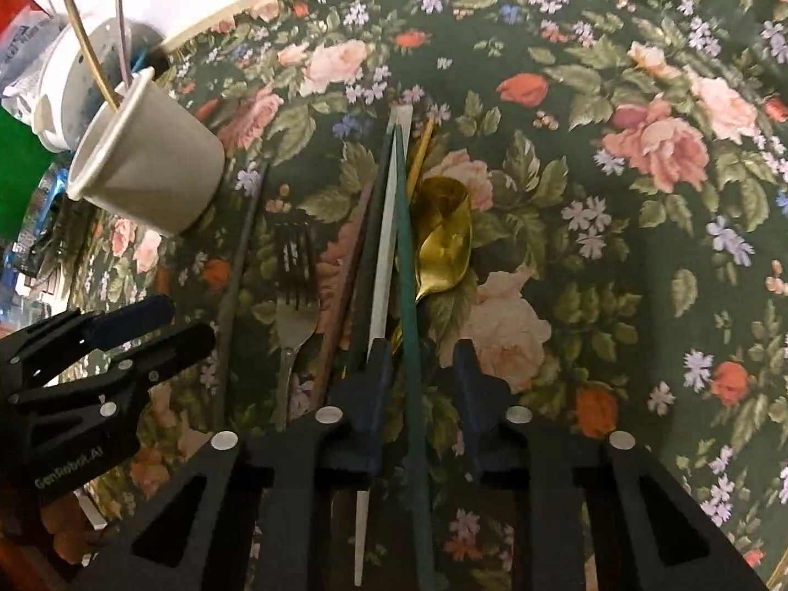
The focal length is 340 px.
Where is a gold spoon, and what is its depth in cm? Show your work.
Pixel: (444, 239)
Edge pixels: (438, 177), (444, 290)
Size in pixels = sqrt((444 - 438)^2 + (290 - 177)^2) = 113 px
Real size ≈ 4.8 cm
Distance from the camera = focal length * real size / size in pixels = 340 * 4.8 / 113 = 14.4 cm
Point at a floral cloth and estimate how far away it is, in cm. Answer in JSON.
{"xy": [676, 151], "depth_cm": 12.5}
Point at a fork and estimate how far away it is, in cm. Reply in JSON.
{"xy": [295, 289], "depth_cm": 15.9}
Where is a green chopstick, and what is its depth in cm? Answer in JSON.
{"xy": [408, 261], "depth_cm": 13.4}
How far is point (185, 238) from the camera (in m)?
0.196
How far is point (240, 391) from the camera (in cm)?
15.2
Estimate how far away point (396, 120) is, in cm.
17.0
